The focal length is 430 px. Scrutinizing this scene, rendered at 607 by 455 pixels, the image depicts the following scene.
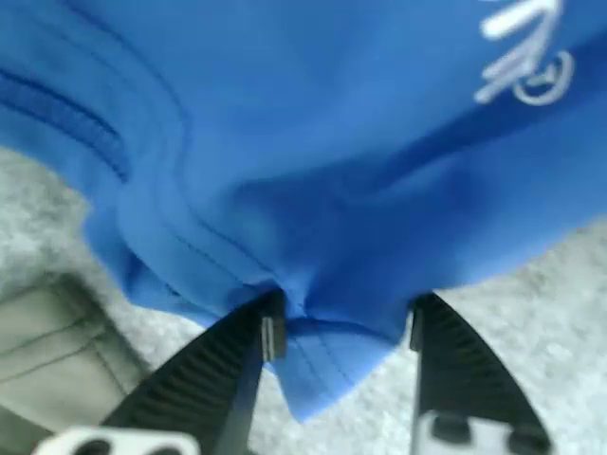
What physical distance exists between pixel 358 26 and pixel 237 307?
0.074m

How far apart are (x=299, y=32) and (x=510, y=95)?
53 millimetres

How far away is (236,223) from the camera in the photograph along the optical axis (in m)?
0.105

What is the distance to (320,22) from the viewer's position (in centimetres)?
9.1

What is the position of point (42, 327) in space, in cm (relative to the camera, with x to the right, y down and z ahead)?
(-6.2, 2.4, 10.3)

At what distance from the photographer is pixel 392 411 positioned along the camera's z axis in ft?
0.468

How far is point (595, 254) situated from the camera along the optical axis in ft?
0.413

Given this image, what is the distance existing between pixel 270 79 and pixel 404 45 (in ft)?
0.099

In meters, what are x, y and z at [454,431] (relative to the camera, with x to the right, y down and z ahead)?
(0.026, 0.035, 0.074)

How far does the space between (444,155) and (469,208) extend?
0.049ft

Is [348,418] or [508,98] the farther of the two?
[348,418]

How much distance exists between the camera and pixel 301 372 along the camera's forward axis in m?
0.123

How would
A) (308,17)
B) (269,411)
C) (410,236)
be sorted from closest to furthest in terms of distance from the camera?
(308,17)
(410,236)
(269,411)

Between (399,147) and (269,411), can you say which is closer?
(399,147)

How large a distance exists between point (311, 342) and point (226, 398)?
36 millimetres

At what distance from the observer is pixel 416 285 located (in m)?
0.115

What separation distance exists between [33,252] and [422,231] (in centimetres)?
9.8

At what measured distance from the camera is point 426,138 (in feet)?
0.341

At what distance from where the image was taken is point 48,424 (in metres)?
0.110

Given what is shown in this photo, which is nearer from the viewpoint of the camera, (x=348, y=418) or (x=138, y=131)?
(x=138, y=131)

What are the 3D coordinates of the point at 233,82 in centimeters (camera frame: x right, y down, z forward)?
(-1.5, -3.2, 9.4)

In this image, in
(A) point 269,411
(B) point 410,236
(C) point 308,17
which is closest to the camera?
(C) point 308,17

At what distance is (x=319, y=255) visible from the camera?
11.2cm
